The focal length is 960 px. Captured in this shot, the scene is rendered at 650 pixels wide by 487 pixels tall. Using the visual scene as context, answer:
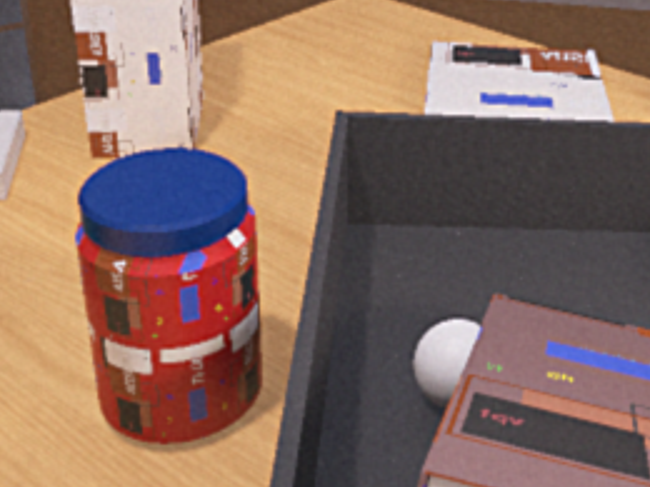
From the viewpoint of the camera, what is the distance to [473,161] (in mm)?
548

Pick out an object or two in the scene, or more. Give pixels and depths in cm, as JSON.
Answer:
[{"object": "jar", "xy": [171, 293], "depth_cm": 39.1}]

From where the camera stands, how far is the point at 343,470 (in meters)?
0.422

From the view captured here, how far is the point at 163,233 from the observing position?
0.379 metres

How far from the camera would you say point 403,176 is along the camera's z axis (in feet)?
1.829

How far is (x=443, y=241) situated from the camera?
22.14 inches

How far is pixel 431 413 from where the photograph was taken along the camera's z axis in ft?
1.467

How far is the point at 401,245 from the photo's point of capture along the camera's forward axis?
55.9cm

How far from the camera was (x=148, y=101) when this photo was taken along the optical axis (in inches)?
24.88
